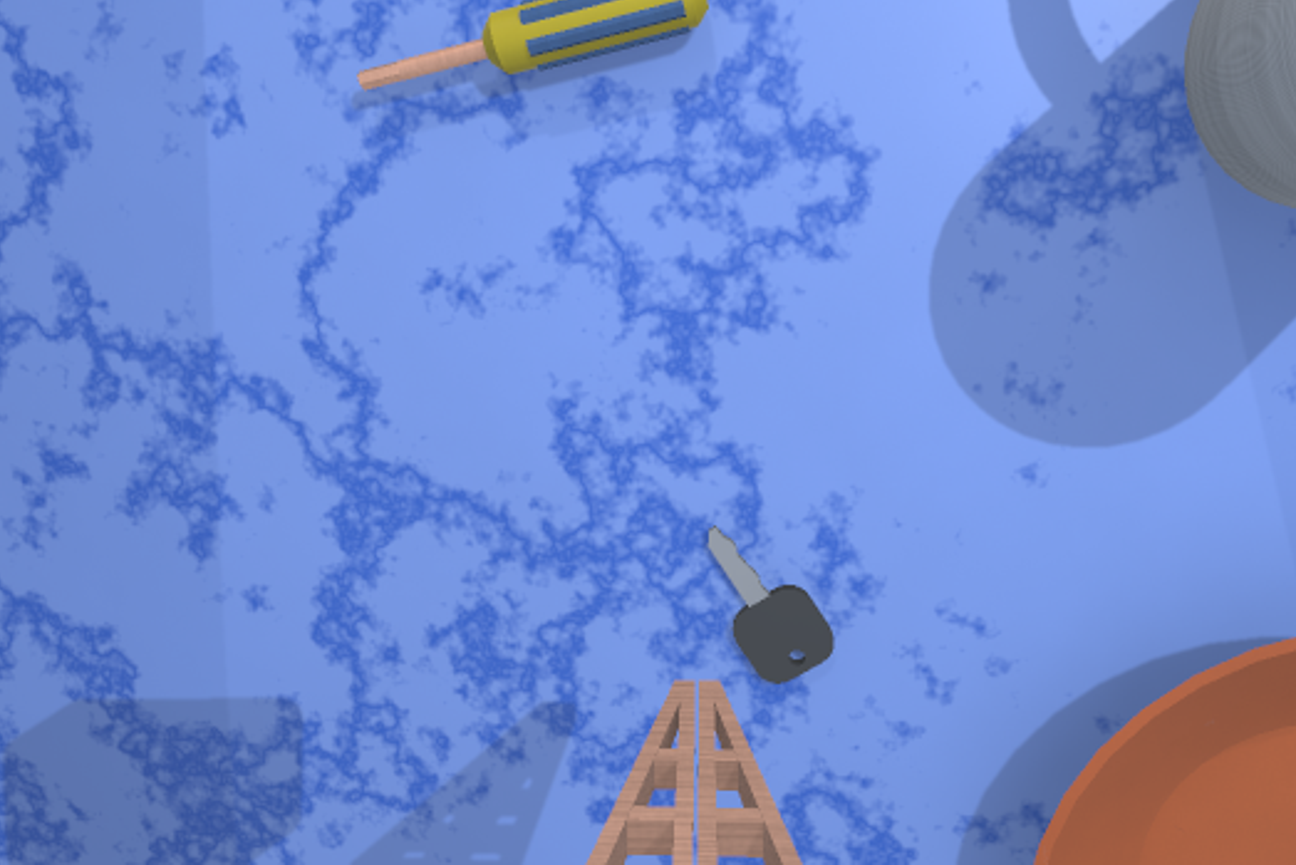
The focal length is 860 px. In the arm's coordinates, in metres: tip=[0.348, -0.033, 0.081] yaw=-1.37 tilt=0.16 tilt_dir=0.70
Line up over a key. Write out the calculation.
Key: pixel (774, 620)
Going straight down, the gripper lands at: (719, 562)
Error right in the image ≈ 0.014 m
Error up in the image ≈ -0.013 m
Image right, in the arm's axes = (cos(yaw), sin(yaw)) = (cos(-1.37), sin(-1.37)) = (0.199, -0.980)
Image up, in the arm's axes = (-sin(yaw), cos(yaw)) = (0.980, 0.199)
Move = error right × image right + error up × image up = 0.014 × (0.199, -0.980) + (-0.013) × (0.980, 0.199) = (-0.010, -0.016) m
New position = tip + move = (0.348, -0.033) + (-0.010, -0.016) = (0.338, -0.049) m
Distance to move = √((-0.010)² + (-0.016)²) = 0.019 m
Already lined up (within 0.02 m)? 0.019 < 0.02, so yes
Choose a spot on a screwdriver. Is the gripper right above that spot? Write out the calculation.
Screwdriver: pixel (568, 26)
Going straight down, the gripper lands at: (719, 562)
Error right in the image ≈ -0.033 m
Error up in the image ≈ 0.124 m
Image right, in the arm's axes = (cos(yaw), sin(yaw)) = (cos(-1.37), sin(-1.37)) = (0.199, -0.980)
Image up, in the arm's axes = (-sin(yaw), cos(yaw)) = (0.980, 0.199)
Move = error right × image right + error up × image up = -0.033 × (0.199, -0.980) + 0.124 × (0.980, 0.199) = (0.115, 0.057) m
New position = tip + move = (0.348, -0.033) + (0.115, 0.057) = (0.463, 0.024) m
Distance to move = √(0.115² + 0.057²) = 0.128 m
Lined up (within 0.02 m)? 0.128 ≥ 0.02, so no
